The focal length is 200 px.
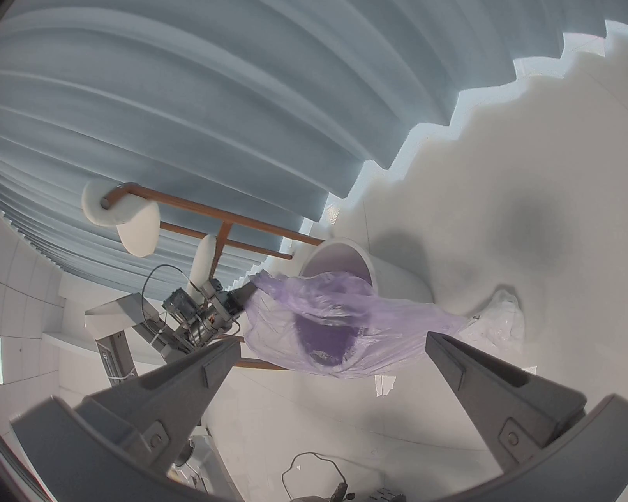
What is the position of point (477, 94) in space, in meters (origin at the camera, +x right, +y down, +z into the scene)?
(0.436, -0.426, 0.345)

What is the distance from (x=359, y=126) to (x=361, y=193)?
10.15 inches

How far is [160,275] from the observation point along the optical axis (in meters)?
1.35

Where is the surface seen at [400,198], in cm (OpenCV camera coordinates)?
(24.7, -15.1, 53.3)

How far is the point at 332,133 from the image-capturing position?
0.54 metres

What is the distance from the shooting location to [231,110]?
0.43 m

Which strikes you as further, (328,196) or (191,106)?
(328,196)

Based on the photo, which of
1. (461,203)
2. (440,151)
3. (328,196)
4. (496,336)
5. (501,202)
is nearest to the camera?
(496,336)

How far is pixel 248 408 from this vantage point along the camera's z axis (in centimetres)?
99.1

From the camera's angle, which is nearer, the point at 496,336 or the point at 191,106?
the point at 496,336

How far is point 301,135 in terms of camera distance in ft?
1.73

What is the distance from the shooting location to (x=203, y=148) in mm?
530

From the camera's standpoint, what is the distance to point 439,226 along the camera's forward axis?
420mm

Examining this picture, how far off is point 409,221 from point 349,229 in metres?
0.24

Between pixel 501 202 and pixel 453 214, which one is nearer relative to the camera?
pixel 501 202

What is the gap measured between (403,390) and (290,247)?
806mm

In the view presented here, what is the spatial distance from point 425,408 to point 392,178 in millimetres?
612

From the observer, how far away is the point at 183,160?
1.724 feet

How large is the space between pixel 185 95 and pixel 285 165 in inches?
13.15

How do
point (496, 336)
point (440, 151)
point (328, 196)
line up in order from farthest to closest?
1. point (328, 196)
2. point (440, 151)
3. point (496, 336)

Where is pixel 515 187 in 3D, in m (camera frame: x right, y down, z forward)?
(0.406, -0.127, 0.275)

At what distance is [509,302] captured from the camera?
0.728ft

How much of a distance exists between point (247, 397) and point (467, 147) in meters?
1.53
